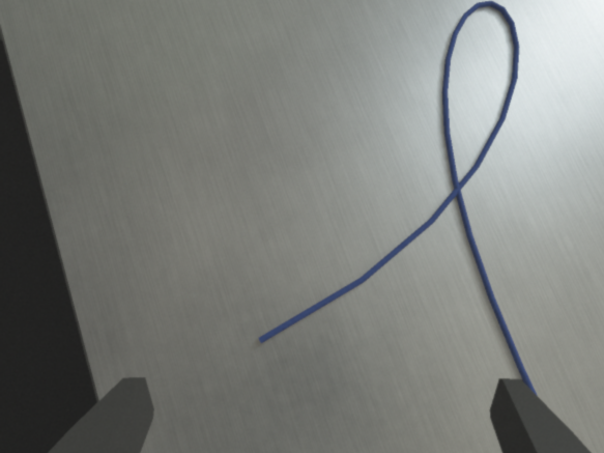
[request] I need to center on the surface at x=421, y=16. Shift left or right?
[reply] Right
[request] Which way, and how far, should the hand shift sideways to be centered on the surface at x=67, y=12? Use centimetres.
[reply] 13.8 cm to the left
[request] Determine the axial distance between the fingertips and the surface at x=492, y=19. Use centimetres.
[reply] 18.7 cm
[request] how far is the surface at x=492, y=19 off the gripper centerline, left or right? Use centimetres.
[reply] 9.6 cm to the right
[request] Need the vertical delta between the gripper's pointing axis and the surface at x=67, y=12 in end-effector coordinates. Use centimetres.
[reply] 8.2 cm up
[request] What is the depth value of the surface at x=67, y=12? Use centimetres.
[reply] 22.6 cm
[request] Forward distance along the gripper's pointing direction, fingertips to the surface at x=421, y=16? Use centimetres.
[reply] 18.5 cm
